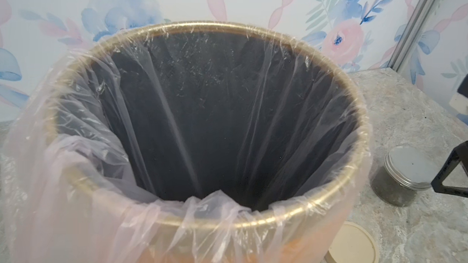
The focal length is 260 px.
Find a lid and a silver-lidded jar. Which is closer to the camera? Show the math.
Lid: pixel (352, 257), depth ≈ 37.5 cm
Silver-lidded jar: pixel (405, 175), depth ≈ 41.9 cm
Compare the depths: 37.5 < 41.9
Closer: lid
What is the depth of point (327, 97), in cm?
22.7
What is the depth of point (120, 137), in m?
0.23
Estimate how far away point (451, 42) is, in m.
0.71
